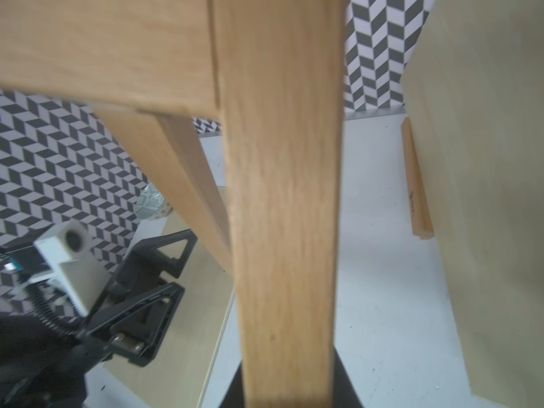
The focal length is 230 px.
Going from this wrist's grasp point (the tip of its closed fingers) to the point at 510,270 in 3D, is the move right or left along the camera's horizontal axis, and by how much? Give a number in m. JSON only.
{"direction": "right", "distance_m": 0.184}

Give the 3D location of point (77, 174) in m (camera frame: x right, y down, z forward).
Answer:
(-0.510, -0.072, 0.589)

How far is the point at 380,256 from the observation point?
35.9 cm

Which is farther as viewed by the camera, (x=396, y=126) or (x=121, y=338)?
(x=396, y=126)

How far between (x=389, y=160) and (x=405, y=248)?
0.16 metres

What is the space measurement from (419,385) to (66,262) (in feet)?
1.35

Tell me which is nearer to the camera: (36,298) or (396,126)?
(36,298)

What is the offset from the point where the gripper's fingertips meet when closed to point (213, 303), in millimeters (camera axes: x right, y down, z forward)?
(-121, 133, 357)

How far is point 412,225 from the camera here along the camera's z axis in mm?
354

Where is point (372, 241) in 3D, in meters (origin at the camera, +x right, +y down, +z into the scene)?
(0.162, 0.057, 0.374)

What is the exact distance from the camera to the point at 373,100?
47.0cm

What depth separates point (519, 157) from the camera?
0.17 m

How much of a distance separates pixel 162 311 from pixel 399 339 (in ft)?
0.99

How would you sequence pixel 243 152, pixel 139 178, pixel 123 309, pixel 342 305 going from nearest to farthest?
1. pixel 243 152
2. pixel 123 309
3. pixel 342 305
4. pixel 139 178

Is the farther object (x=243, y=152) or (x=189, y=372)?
(x=189, y=372)

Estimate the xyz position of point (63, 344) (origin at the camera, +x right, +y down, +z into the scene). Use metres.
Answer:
(-0.204, 0.128, 0.217)

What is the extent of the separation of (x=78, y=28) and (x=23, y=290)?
0.875 ft

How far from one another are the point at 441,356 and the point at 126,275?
15.23 inches

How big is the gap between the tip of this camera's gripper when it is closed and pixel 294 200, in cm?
7.4

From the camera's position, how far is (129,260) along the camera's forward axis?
0.850ft

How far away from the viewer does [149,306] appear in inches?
8.42

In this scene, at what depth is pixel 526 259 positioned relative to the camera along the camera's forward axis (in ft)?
0.55

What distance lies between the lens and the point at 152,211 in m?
0.64

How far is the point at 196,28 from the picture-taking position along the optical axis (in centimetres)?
3.9

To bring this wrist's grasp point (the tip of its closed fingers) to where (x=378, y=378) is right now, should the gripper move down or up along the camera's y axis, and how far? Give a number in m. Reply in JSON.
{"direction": "down", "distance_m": 0.164}

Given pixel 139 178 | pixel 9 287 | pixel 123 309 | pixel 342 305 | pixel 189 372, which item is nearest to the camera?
pixel 123 309

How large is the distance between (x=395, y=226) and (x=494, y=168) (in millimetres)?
188
